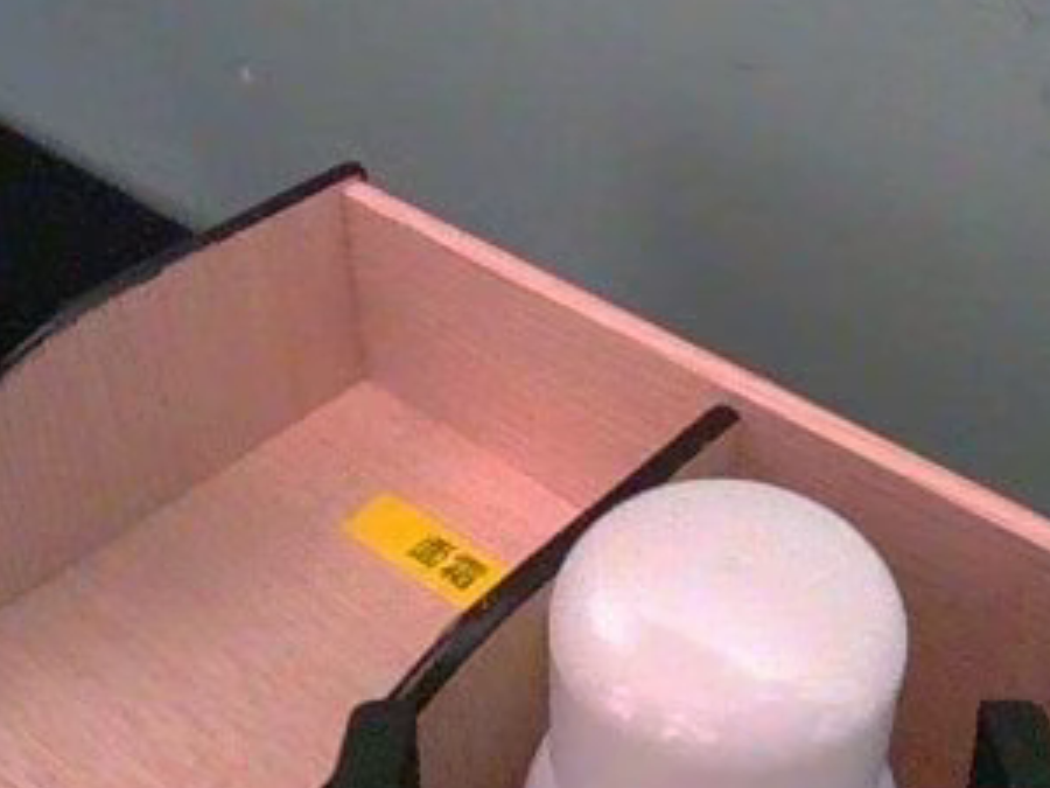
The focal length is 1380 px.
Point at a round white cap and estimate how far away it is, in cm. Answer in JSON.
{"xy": [722, 621], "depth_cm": 13.1}
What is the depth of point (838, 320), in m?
0.354
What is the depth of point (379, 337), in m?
0.319
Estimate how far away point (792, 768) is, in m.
0.127
